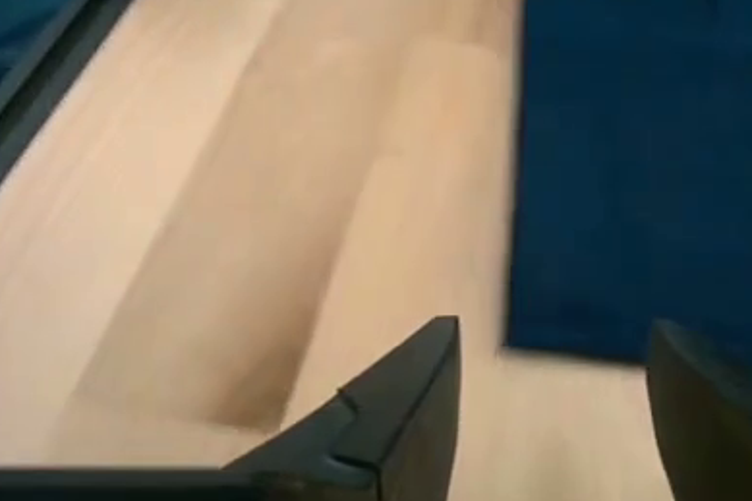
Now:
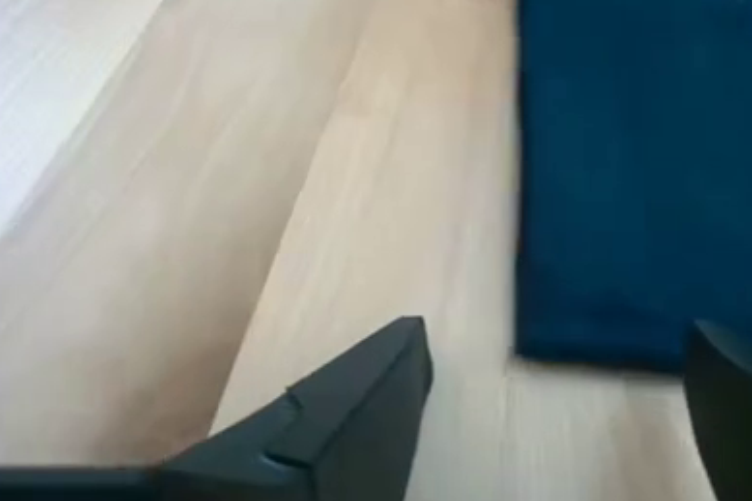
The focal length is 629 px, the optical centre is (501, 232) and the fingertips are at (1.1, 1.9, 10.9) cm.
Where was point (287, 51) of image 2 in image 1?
[340, 104]
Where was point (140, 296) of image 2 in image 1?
[237, 302]
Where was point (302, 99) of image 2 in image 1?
[352, 144]
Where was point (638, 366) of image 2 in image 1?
[604, 357]
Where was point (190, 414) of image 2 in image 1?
[273, 392]
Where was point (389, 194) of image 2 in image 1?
[418, 218]
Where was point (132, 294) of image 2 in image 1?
[232, 301]
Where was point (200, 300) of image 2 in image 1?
[279, 305]
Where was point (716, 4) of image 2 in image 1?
[691, 46]
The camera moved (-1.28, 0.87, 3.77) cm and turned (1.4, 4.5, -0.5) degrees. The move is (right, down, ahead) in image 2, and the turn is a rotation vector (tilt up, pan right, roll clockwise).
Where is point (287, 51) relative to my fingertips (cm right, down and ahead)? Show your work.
In image 1: (340, 104)
Lens distortion: small
Corrected for the turn = (340, 104) rotated by (-1.4, -4.5, 0.5) degrees = (288, 115)
Disparity in y = 115 − 51 = 64 px
Pixels from centre = 115 − 232 = -117 px
Depth = (focal length × move down − pixels from centre × move ahead) ÷ disparity = (629 × 0.87 − (-117) × 3.77) ÷ 64 = (547.23 − (-441.09)) ÷ 64 = 988.32 ÷ 64 = 15.4 cm
Right of the camera = (x − centre x) × depth ÷ focal length = (287 − 501) × 15.4 ÷ 629 = -5.2 cm
Down from the camera = (y − centre y) × depth ÷ focal length = (51 − 232) × 15.4 ÷ 629 = -4.4 cm
Offset = (right, down, depth) − fingertips = (-5.2, -4.4, 15.4) − (1.1, 1.9, 10.9) = (-6.3, -6.3, 4.5) cm
If I closed now, would that point be between the fingertips? no
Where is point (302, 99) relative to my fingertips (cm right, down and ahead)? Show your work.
In image 1: (352, 144)
Lens distortion: small
Corrected for the turn = (352, 144) rotated by (-1.4, -4.5, 0.5) degrees = (300, 156)
Disparity in y = 156 − 99 = 57 px
Pixels from centre = 156 − 232 = -76 px
Depth = (focal length × move down − pixels from centre × move ahead) ÷ disparity = (629 × 0.87 − (-76) × 3.77) ÷ 57 = (547.23 − (-286.52)) ÷ 57 = 833.75 ÷ 57 = 14.6 cm
Right of the camera = (x − centre x) × depth ÷ focal length = (302 − 501) × 14.6 ÷ 629 = -4.6 cm
Down from the camera = (y − centre y) × depth ÷ focal length = (99 − 232) × 14.6 ÷ 629 = -3.1 cm
Offset = (right, down, depth) − fingertips = (-4.6, -3.1, 14.6) − (1.1, 1.9, 10.9) = (-5.7, -5.0, 3.7) cm
If I closed now, would that point be between the fingertips? no
